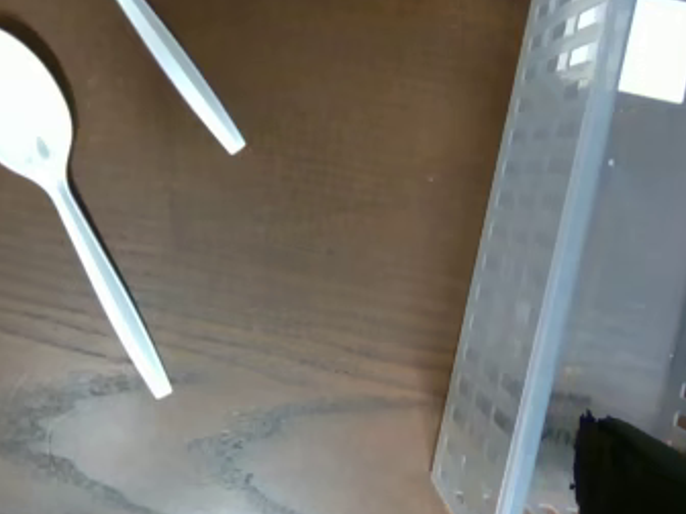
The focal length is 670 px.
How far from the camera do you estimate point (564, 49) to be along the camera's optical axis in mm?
249

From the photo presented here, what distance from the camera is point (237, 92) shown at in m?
0.27

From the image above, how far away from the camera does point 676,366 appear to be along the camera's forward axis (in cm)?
32.9

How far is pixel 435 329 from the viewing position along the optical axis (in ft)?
1.01

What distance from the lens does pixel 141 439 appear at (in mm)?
284

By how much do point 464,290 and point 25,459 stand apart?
205 millimetres

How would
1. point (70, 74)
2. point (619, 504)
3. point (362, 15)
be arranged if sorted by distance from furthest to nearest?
point (362, 15) > point (70, 74) > point (619, 504)

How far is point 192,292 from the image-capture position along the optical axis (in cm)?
28.0

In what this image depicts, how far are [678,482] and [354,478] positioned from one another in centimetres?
24.3

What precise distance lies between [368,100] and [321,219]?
55 millimetres

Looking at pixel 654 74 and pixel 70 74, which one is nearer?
pixel 70 74

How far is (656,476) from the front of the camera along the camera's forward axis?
3.23 inches

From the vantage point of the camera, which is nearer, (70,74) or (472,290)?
(70,74)

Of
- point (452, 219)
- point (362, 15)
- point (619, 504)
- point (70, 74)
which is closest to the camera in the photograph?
point (619, 504)

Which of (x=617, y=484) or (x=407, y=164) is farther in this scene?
(x=407, y=164)

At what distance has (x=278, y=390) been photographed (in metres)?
0.29

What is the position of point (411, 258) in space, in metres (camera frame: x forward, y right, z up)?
(0.300, 0.029, 0.000)

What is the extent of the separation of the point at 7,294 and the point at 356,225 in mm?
151

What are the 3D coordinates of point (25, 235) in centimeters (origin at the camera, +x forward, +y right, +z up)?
(26.2, -13.2, 0.9)

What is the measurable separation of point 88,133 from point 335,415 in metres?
0.16

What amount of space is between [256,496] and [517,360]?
0.13 metres

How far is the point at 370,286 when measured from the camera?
0.976ft

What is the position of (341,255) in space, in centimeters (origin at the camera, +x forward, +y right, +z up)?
(29.3, -0.1, 0.1)
